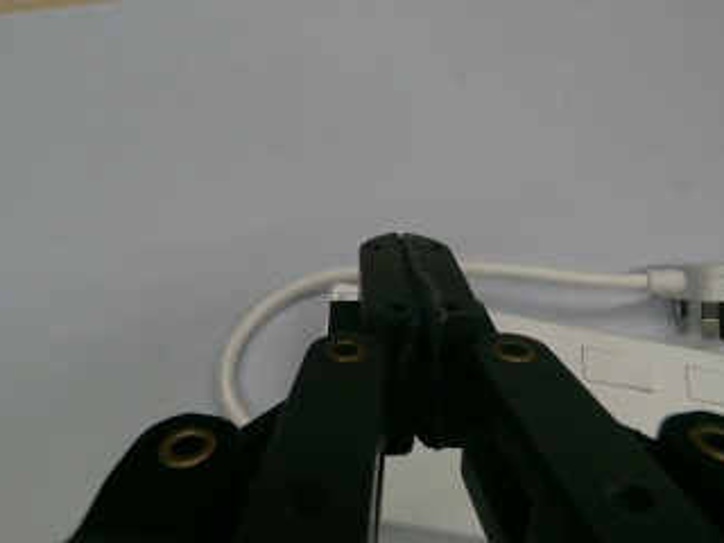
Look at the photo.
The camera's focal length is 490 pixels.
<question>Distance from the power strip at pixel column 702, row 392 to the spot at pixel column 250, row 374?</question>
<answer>7.3 in.</answer>
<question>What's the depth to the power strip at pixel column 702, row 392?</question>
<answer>7.7 in.</answer>
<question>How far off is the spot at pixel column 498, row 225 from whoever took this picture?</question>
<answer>10.1 in.</answer>
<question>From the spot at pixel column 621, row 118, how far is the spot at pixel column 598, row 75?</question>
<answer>1.4 in.</answer>
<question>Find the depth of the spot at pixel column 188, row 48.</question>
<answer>11.4 in.</answer>
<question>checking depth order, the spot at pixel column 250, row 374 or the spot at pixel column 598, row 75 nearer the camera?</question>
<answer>The spot at pixel column 250, row 374.</answer>
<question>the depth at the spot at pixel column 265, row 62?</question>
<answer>11.5 in.</answer>
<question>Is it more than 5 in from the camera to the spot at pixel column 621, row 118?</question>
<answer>Yep.</answer>
